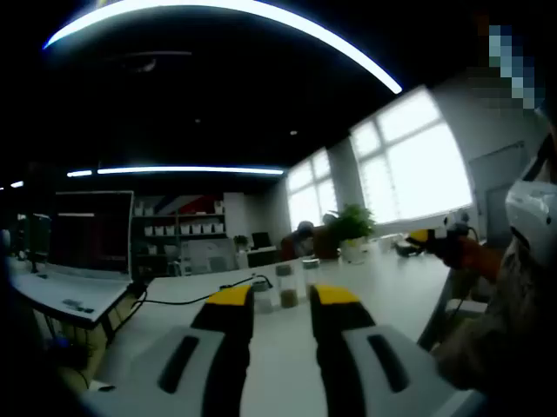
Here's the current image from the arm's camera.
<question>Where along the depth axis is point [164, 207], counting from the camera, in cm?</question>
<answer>About 465.1 cm from the camera.</answer>
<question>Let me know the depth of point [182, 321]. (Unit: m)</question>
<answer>The camera is 0.362 m from point [182, 321].</answer>
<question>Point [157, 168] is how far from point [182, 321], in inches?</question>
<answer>146.6 in</answer>
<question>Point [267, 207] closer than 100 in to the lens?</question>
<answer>No.</answer>
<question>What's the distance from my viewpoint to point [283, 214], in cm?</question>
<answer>512.4 cm from the camera.</answer>
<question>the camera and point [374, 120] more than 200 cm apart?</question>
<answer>Yes.</answer>
